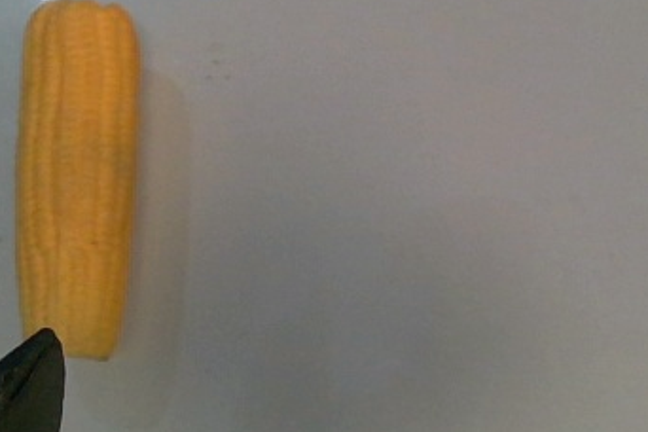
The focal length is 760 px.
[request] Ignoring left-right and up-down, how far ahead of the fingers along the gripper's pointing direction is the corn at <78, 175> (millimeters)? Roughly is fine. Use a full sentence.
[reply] The approach depth from the fingertips to the corn at <78, 175> is about 190 millimeters.
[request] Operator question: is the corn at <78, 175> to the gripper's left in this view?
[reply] Yes.
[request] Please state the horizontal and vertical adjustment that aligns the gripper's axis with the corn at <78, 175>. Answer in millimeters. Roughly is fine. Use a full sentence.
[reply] It's 102 millimeters to the left and 76 millimeters down in the gripper's frame.
